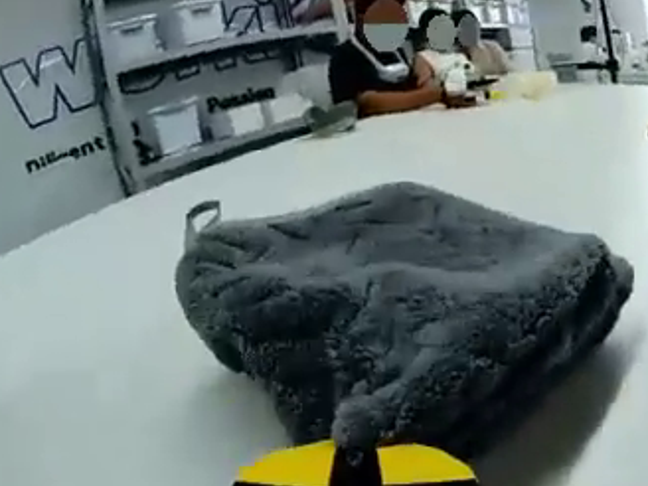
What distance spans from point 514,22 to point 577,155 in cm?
437.5

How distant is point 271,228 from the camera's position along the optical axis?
0.21 metres

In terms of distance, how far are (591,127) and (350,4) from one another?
2.88 metres

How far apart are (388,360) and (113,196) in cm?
261.9

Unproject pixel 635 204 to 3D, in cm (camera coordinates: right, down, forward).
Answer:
(30.6, -4.0, 32.8)

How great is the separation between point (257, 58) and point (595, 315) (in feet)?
9.80

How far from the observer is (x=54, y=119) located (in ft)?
6.78

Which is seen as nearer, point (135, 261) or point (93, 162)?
point (135, 261)

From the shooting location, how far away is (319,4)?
293.8cm

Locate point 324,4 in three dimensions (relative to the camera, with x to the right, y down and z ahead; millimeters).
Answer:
(-38, -1902, 2958)

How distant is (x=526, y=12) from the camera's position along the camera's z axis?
3.97m

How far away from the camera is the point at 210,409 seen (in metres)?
0.21

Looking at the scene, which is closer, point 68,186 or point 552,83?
point 552,83

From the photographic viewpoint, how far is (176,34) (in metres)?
1.91

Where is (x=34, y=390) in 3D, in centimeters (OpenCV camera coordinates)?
(-23.2, 11.2, 25.6)

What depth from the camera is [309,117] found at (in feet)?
3.74

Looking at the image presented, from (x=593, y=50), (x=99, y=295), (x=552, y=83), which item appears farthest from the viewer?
(x=593, y=50)

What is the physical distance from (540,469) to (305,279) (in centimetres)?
12.3

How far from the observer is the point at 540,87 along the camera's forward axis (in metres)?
1.23

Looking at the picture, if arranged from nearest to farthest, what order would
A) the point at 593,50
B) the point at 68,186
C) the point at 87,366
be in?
1. the point at 87,366
2. the point at 68,186
3. the point at 593,50

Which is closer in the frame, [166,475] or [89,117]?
[166,475]

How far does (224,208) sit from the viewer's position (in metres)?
0.61

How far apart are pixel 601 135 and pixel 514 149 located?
19.1cm
